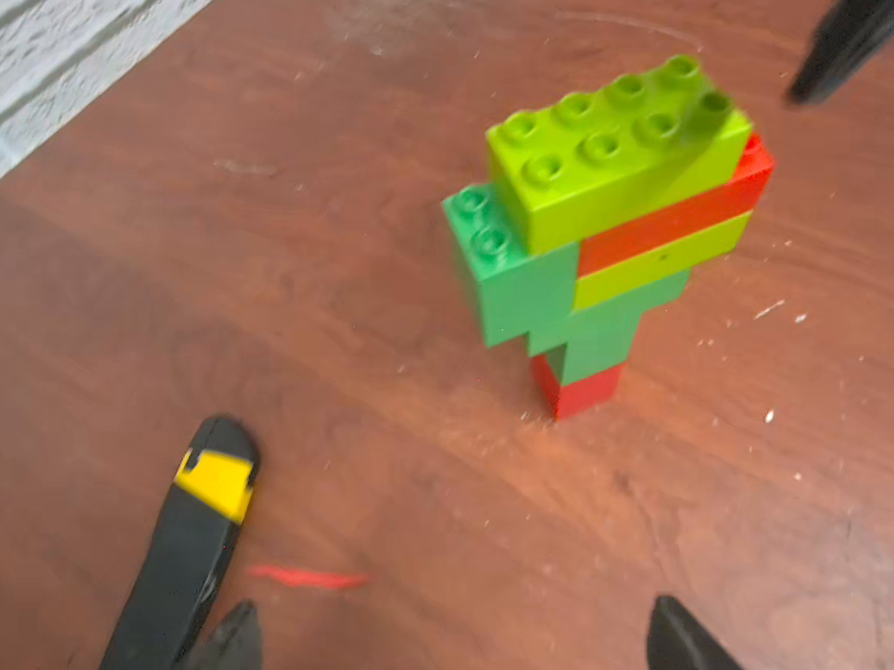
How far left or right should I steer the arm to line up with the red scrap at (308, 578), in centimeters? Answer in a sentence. With respect to the gripper tips, the lateral displacement of the red scrap at (308, 578) is 7.0 centimeters left.
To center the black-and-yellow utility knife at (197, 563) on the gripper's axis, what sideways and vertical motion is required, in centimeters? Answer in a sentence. It's 11.8 centimeters left and 11.3 centimeters down in the gripper's frame.
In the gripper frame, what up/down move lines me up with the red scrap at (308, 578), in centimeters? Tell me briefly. It's 12.4 centimeters down in the gripper's frame.
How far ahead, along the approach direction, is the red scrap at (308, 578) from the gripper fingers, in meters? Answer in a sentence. Along the tool axis, the red scrap at (308, 578) sits beyond the tool tip by 0.105 meters.
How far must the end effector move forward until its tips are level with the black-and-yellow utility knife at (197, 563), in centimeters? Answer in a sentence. In the gripper's forward direction, the gap from the tips to the black-and-yellow utility knife at (197, 563) measures 10.3 centimeters.
